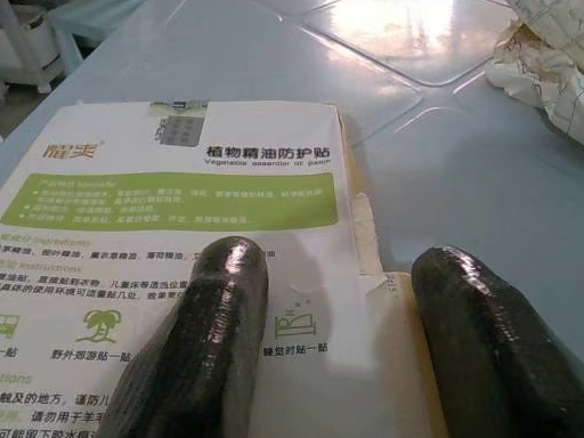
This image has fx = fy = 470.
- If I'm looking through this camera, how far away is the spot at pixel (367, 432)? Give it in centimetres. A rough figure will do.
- about 9 cm
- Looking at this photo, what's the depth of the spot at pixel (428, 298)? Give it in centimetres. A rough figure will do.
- about 10 cm
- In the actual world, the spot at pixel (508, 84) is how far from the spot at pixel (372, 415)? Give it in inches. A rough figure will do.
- about 6 in
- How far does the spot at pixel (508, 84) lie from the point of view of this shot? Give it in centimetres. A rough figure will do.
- about 18 cm
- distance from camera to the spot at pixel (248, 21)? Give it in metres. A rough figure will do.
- about 0.25 m
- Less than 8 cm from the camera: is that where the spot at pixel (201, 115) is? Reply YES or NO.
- NO
